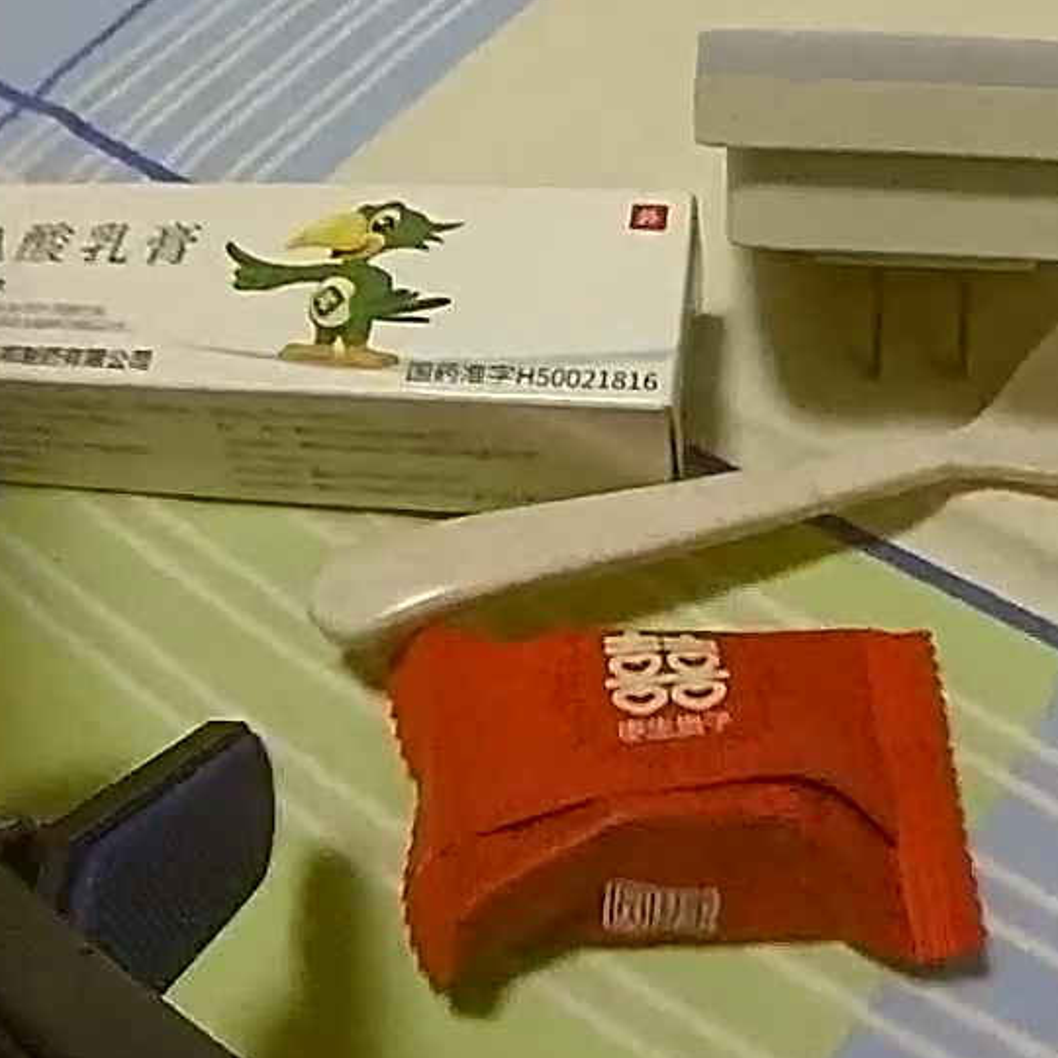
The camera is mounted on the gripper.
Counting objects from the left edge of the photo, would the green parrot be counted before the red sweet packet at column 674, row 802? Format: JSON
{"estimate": "yes"}
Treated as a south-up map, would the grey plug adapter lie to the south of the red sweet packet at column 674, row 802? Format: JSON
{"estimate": "yes"}
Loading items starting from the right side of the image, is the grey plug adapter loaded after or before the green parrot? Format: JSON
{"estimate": "before"}
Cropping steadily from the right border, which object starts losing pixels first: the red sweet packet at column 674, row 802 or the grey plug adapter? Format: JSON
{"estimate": "the grey plug adapter"}
